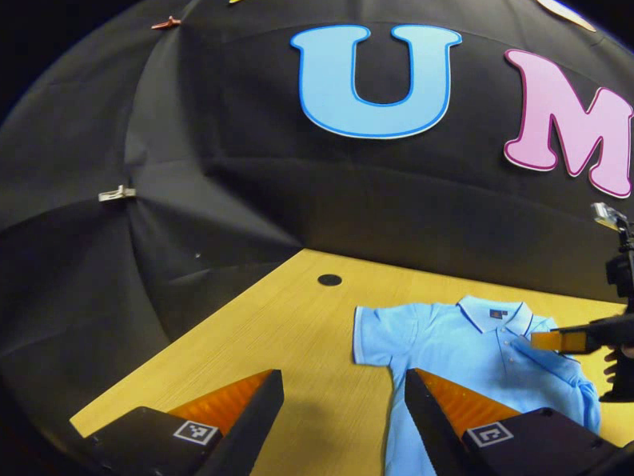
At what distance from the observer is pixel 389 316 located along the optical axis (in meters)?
0.405

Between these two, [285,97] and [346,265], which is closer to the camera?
[285,97]

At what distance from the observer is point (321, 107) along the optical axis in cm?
43.3

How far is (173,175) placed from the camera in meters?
0.580

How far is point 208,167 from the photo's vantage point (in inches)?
23.45

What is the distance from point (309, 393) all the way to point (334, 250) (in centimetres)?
41.9

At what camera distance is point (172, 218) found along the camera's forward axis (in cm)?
59.7

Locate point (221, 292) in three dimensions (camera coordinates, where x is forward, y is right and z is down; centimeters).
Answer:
(67.5, -27.5, 16.8)

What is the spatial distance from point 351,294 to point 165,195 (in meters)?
0.539

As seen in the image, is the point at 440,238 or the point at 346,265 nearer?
the point at 440,238

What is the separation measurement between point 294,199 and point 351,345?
14.89 inches

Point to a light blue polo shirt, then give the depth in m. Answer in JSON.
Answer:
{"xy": [468, 350], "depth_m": 0.301}

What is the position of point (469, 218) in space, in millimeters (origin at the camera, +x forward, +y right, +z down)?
(447, 303, -50)

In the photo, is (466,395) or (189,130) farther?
(189,130)

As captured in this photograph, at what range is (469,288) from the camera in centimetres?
48.3

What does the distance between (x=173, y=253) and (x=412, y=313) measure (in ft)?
1.980

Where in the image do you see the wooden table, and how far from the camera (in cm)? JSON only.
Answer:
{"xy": [284, 326], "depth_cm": 38.6}

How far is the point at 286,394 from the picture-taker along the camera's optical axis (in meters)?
0.257

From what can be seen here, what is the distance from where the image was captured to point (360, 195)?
51.8 centimetres
